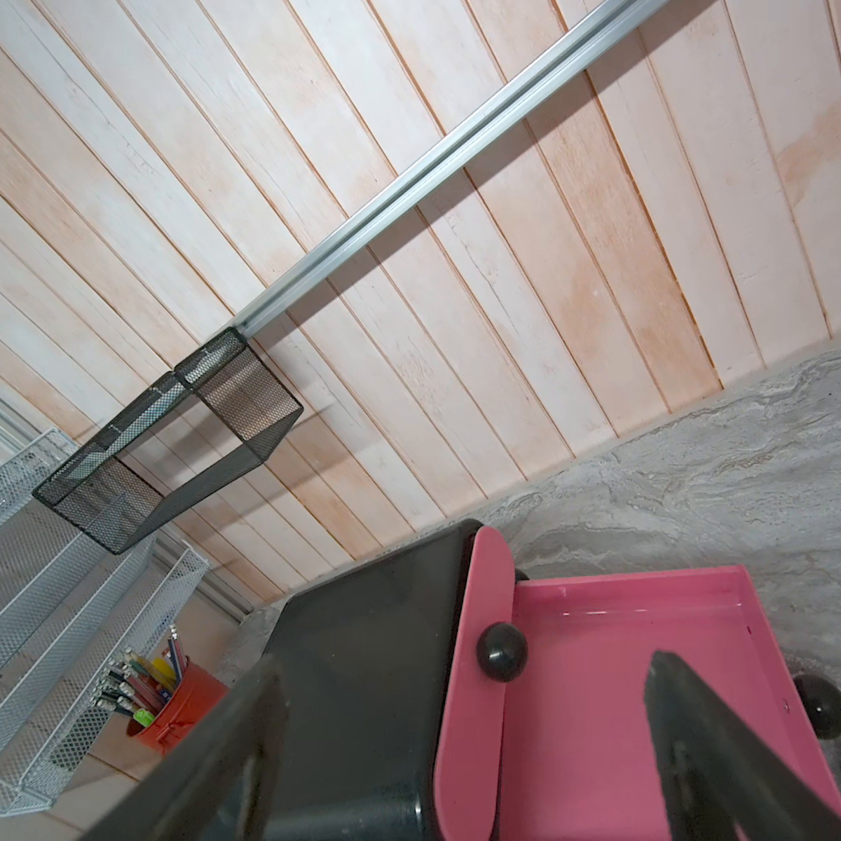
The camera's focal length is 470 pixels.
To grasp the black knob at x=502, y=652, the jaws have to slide right.
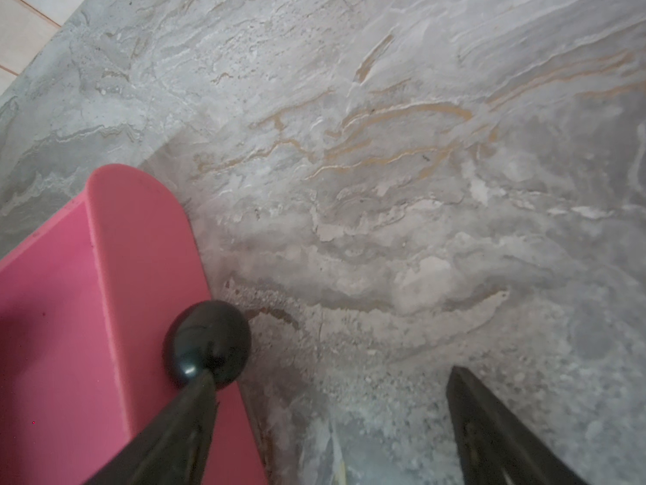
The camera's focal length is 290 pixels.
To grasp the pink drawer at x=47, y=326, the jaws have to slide left.
